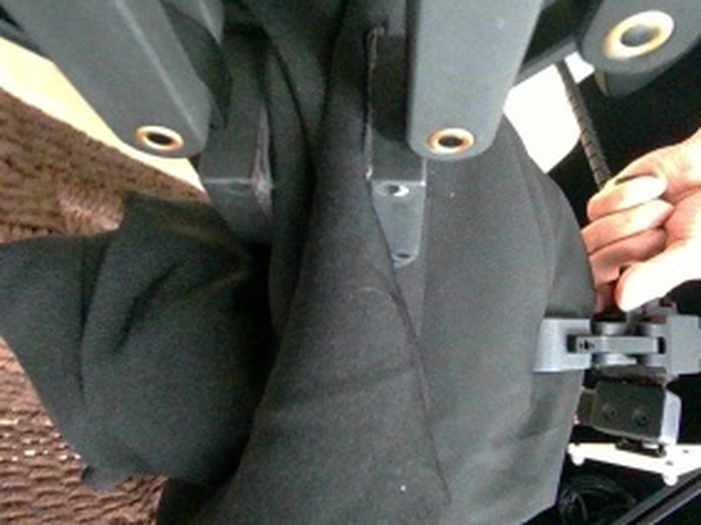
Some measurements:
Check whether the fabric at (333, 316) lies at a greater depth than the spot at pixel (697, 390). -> No.
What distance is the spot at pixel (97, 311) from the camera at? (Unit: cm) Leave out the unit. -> 10.9
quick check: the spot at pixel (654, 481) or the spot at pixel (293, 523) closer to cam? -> spot at pixel (293, 523)
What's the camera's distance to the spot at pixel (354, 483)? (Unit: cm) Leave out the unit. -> 7.5
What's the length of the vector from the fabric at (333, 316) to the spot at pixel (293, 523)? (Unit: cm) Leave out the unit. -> 2.9
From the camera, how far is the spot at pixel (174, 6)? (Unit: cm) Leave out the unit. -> 7.2
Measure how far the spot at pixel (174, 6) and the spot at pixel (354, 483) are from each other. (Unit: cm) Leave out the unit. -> 6.9
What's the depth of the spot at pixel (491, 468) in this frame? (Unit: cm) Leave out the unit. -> 20.7
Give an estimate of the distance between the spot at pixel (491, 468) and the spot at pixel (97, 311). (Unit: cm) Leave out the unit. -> 16.1
